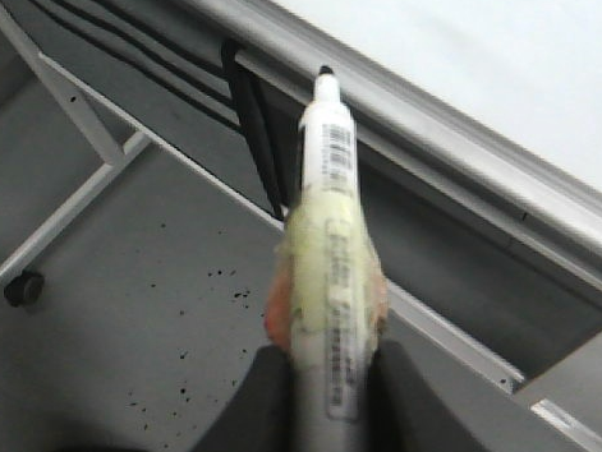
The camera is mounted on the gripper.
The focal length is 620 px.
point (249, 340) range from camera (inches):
43
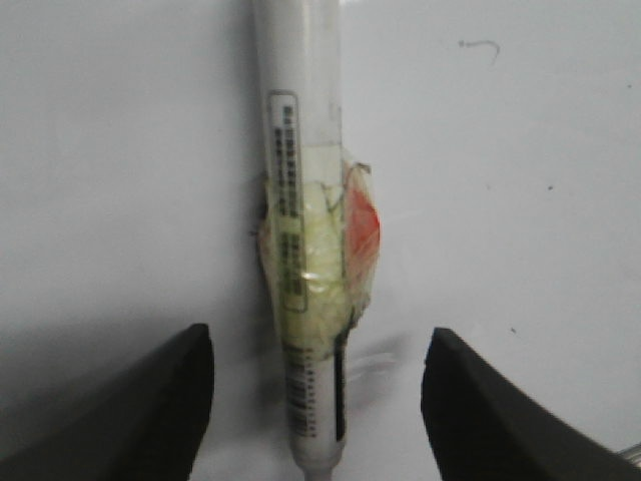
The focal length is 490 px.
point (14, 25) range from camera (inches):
4
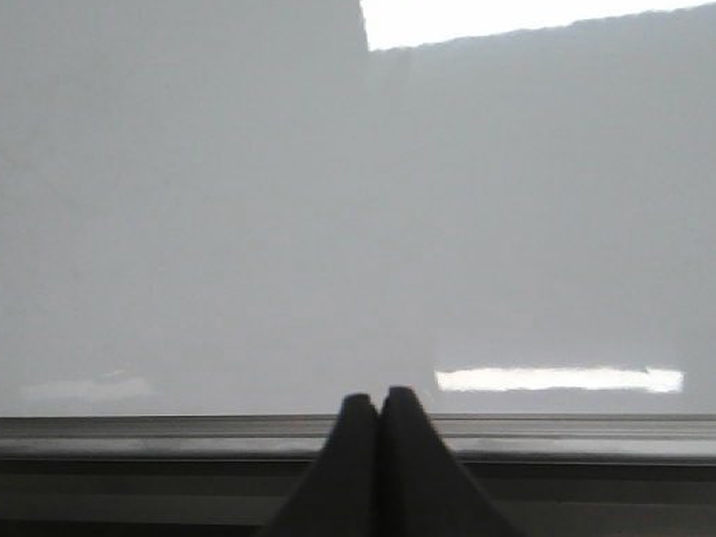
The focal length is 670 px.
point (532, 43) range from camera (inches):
13
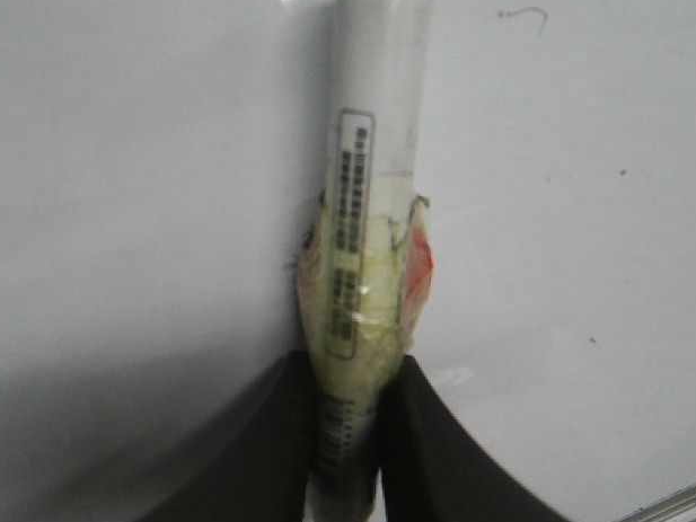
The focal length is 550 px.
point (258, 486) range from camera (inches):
3
